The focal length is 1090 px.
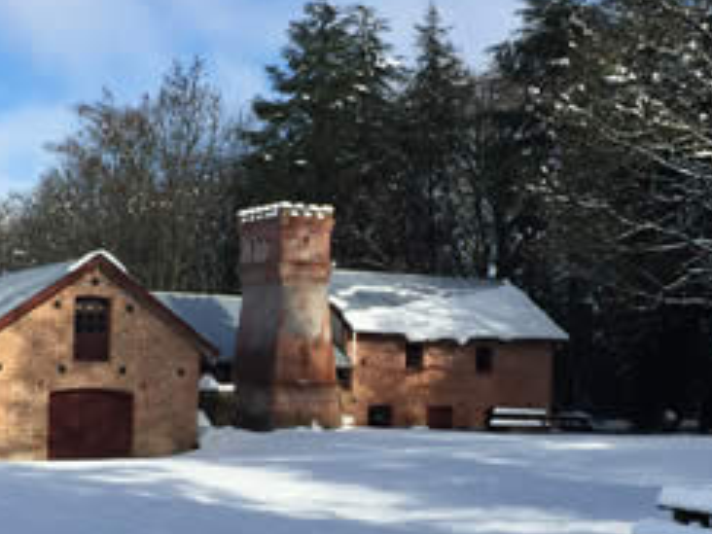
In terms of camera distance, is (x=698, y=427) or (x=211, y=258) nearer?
(x=698, y=427)

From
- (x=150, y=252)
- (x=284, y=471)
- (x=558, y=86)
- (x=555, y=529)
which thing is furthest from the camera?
(x=150, y=252)

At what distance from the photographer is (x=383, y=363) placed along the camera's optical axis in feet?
136

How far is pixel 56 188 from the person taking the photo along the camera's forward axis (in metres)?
59.5

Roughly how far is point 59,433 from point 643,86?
64.3 feet

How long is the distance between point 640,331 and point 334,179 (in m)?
19.0

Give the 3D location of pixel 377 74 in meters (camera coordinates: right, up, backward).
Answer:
(1.14, 9.95, -58.98)

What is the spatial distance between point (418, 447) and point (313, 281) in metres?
10.4

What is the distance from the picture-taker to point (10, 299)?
32308mm

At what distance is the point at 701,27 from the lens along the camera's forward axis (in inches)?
1211

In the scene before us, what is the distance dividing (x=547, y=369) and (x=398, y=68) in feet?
73.3

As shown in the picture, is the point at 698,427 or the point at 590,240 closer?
the point at 590,240

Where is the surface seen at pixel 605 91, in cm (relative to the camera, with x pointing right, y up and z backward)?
(753, 519, -3391)

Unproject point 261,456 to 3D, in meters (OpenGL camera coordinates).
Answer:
(-2.46, -4.92, -27.82)

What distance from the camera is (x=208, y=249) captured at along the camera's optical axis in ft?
192

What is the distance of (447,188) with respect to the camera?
59.1 m

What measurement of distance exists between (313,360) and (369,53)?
27758mm

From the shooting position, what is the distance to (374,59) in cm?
5927

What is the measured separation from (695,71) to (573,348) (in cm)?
2227

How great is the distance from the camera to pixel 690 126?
29862 millimetres

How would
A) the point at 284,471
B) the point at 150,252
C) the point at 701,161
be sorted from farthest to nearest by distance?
the point at 150,252 → the point at 701,161 → the point at 284,471

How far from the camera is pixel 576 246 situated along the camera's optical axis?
3802cm

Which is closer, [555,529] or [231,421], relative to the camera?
[555,529]
